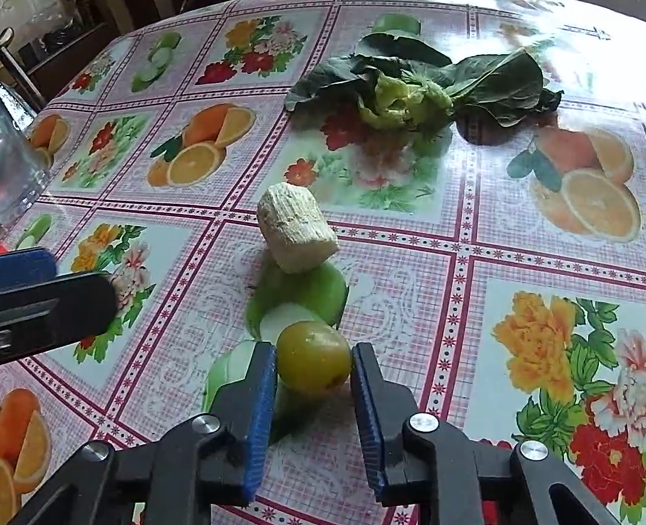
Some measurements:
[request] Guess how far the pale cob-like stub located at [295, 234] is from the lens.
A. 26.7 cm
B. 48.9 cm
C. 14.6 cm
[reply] C.
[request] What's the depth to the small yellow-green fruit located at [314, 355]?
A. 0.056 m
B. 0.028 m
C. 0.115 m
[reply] C.
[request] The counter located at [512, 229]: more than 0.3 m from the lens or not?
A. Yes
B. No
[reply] B.
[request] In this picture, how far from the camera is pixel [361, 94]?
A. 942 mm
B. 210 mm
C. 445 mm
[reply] B.
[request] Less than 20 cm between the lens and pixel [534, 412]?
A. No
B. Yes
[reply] B.
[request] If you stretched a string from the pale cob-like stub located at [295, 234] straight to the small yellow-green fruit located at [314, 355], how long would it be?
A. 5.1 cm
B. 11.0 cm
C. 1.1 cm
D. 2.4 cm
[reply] A.
